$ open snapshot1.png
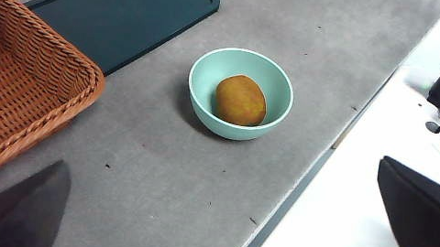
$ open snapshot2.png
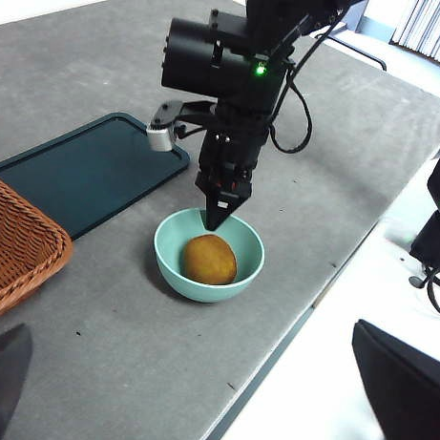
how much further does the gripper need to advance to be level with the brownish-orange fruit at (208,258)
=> around 0.319 meters
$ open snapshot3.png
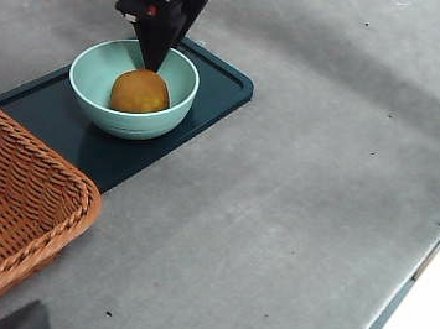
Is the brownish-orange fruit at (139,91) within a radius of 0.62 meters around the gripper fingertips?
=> yes
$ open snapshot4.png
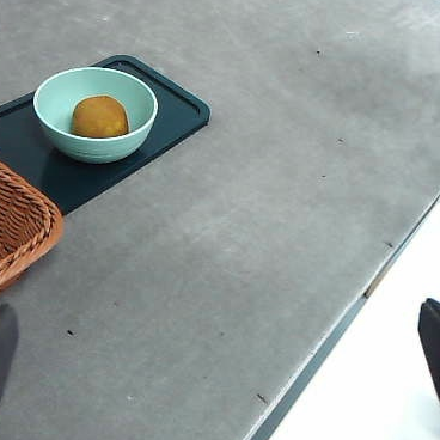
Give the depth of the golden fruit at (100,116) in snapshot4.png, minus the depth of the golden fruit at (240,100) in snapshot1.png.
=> 0.079 meters
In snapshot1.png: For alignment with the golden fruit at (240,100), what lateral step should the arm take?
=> 0.014 meters right
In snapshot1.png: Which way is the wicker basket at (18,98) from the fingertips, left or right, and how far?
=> 0.226 meters left
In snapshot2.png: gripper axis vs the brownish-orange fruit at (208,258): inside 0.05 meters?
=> no
